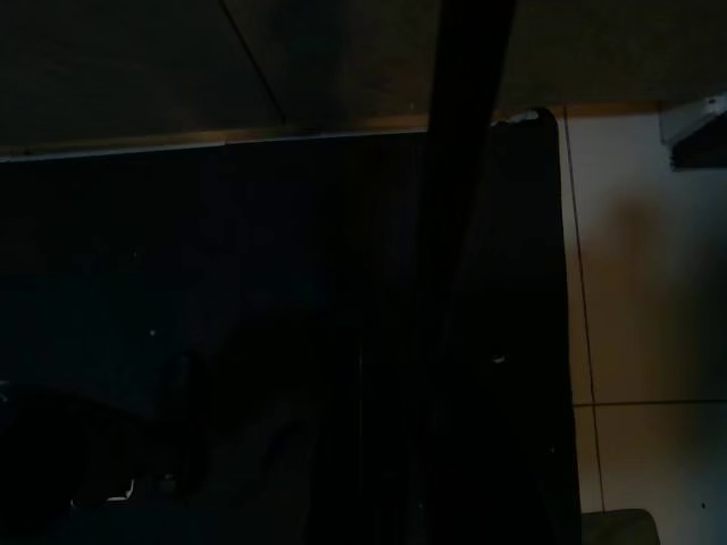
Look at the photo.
### Could you work out the distance between the point at <493, 190> and the point at <130, 240>? (in centimetres)
51.4

### how far away is the point at <493, 190> from the camera in this shot
(in centimetres)
62.7

### depth of the point at <130, 240>
(in centimetres)
64.3

### please estimate depth for the point at <379, 24>
(in centimetres)
38.5

